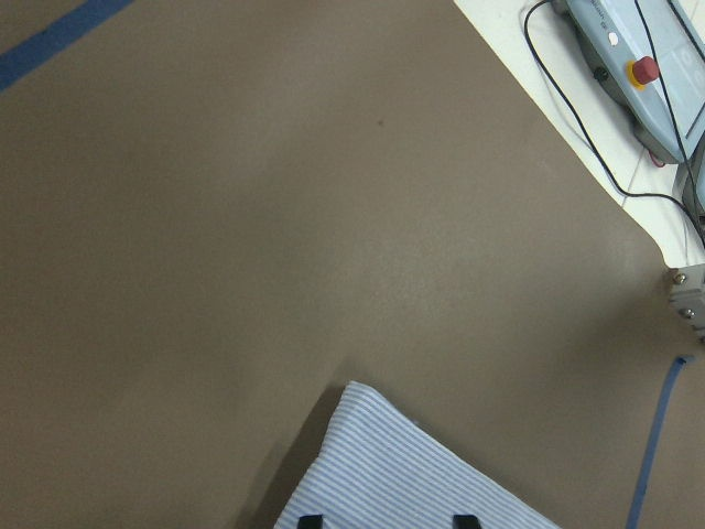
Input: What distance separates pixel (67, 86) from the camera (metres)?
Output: roughly 0.199 m
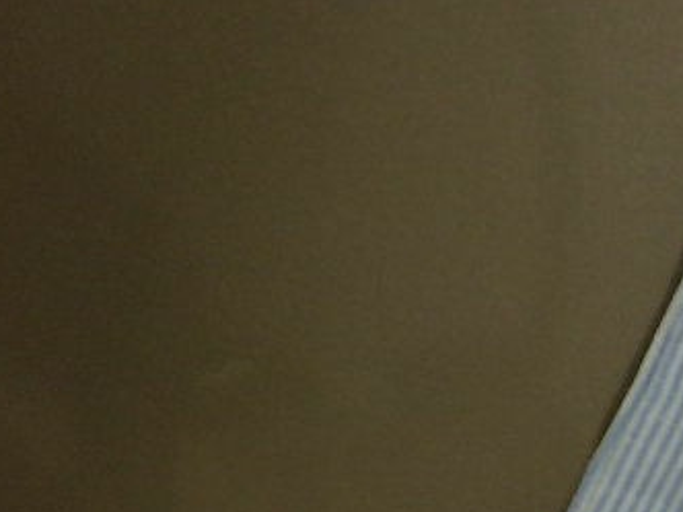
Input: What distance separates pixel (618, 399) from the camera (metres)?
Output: roughly 0.153 m
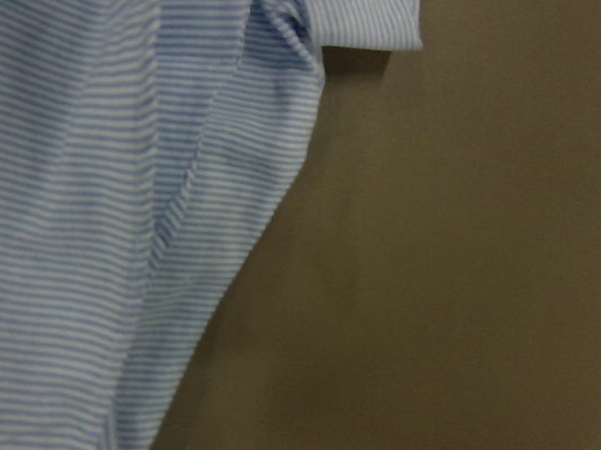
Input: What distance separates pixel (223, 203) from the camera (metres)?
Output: roughly 0.170 m
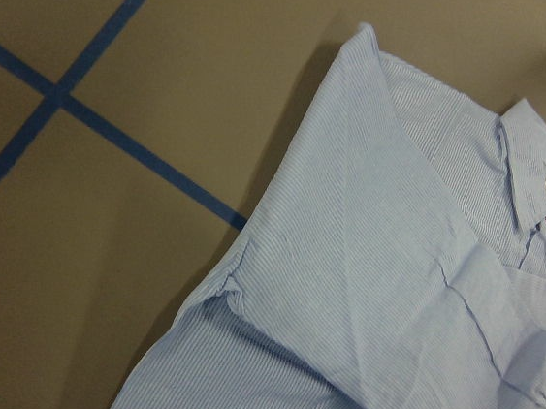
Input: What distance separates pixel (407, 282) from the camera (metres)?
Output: roughly 0.366 m
